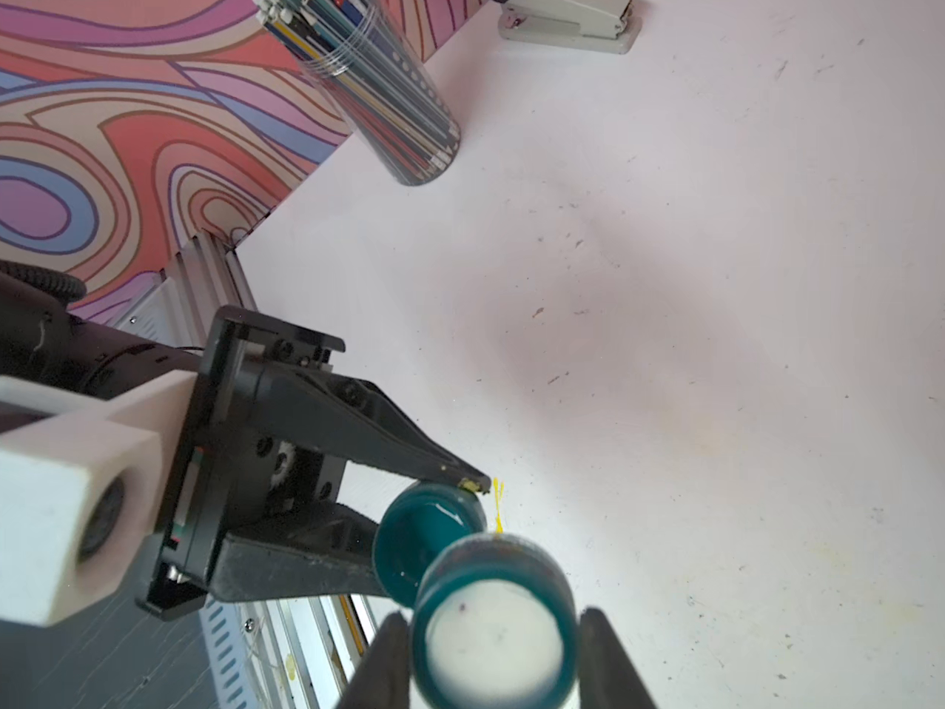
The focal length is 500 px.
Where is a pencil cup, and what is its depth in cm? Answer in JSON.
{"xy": [372, 76], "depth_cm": 40.6}
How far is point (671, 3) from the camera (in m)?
0.448
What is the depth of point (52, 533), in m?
0.094
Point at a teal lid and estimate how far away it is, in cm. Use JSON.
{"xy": [431, 514], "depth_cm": 14.9}
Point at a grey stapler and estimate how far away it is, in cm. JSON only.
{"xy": [565, 12], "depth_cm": 45.2}
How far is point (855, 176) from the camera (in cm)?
34.1
